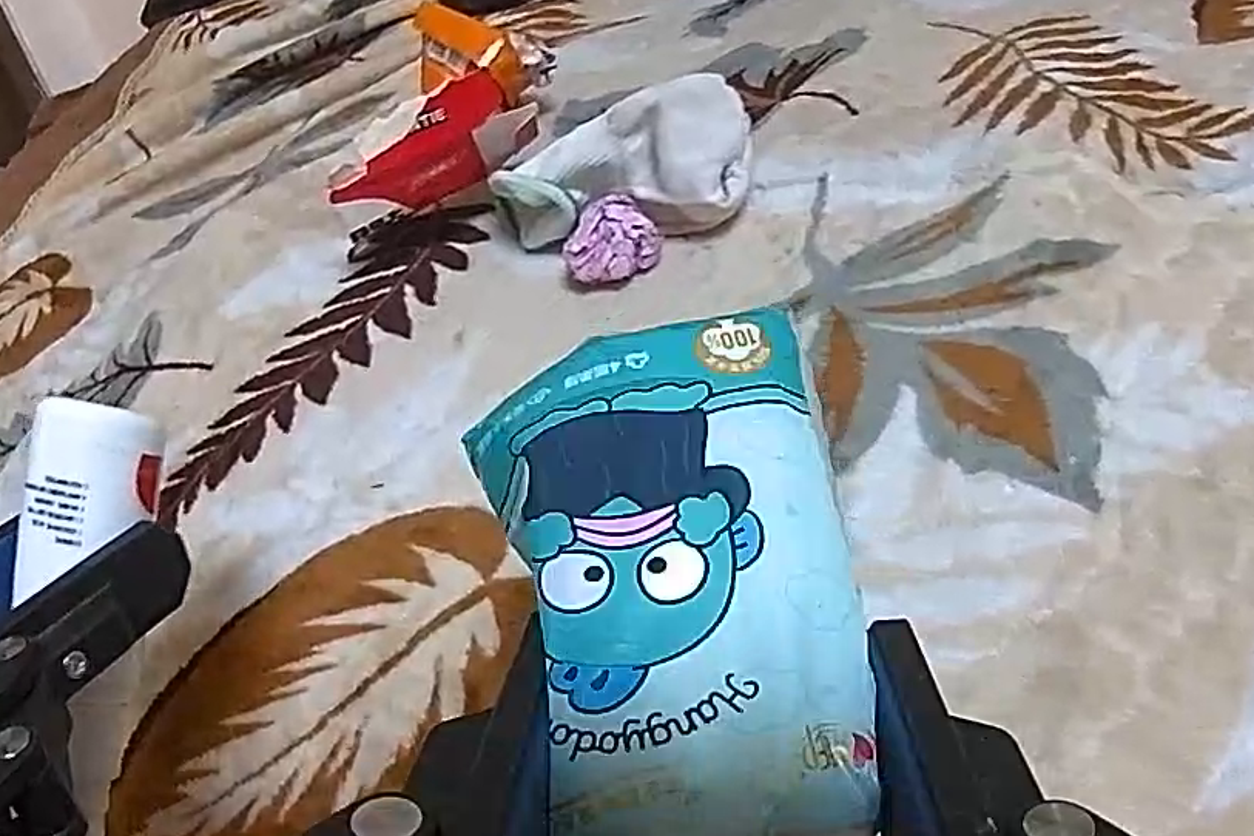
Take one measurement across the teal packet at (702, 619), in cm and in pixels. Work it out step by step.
Actual size ≈ 3.7 cm
Opposite edges: (547, 652), (855, 588)
Apparent size = sqrt((855 - 547)^2 + (652 - 588)^2) = 315 px
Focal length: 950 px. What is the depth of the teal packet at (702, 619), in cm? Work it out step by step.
Distance = focal length * actual size / apparent size = 950 * 3.7 / 315 = 11.2 cm
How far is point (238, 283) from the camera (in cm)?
36.5
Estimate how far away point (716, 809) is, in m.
0.094
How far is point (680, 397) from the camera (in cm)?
12.3
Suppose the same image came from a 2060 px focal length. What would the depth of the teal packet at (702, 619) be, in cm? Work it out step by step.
Distance = focal length * actual size / apparent size = 2060 * 3.7 / 315 = 24.2 cm
